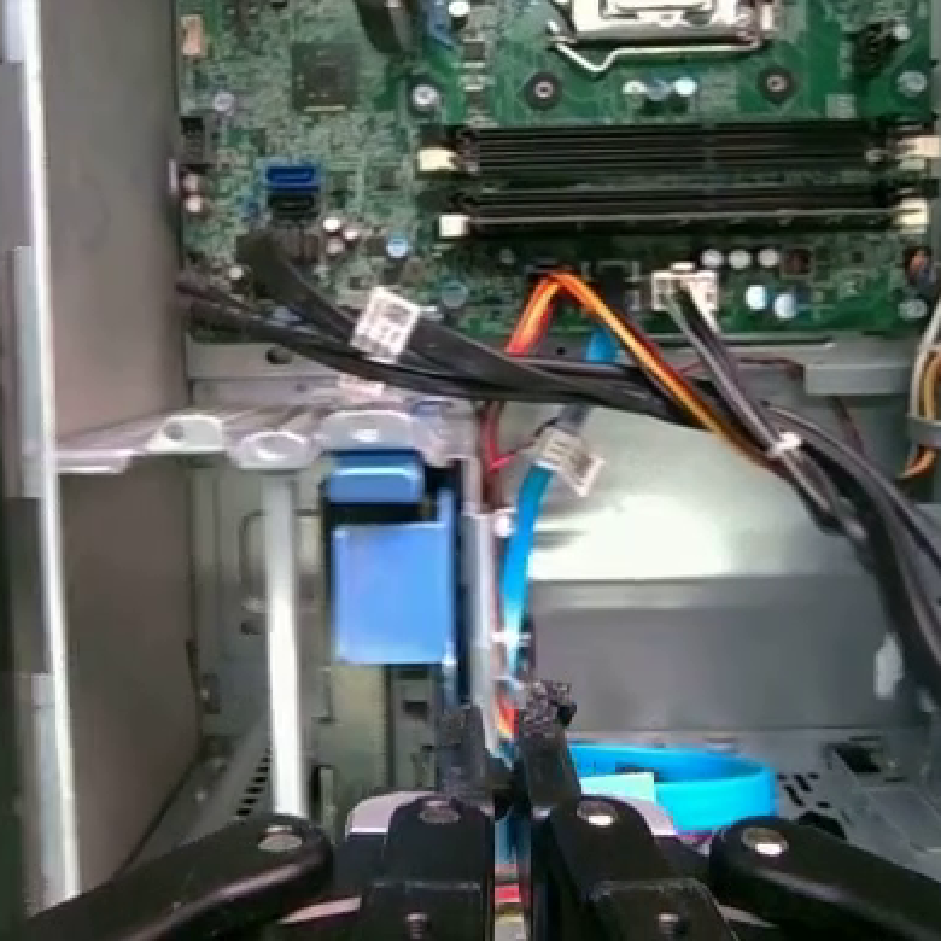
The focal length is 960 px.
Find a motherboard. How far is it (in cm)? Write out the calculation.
Location: (515, 34)
Opposite edges: (179, 60), (932, 60)
Apparent size = 932 − 179 = 753 px
True size ≈ 24.3 cm
Distance = focal length × true size ÷ apparent size = 960 × 24.3 ÷ 753 = 31.0 cm
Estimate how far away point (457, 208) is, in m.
0.296
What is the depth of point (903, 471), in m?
0.306
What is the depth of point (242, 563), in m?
0.334
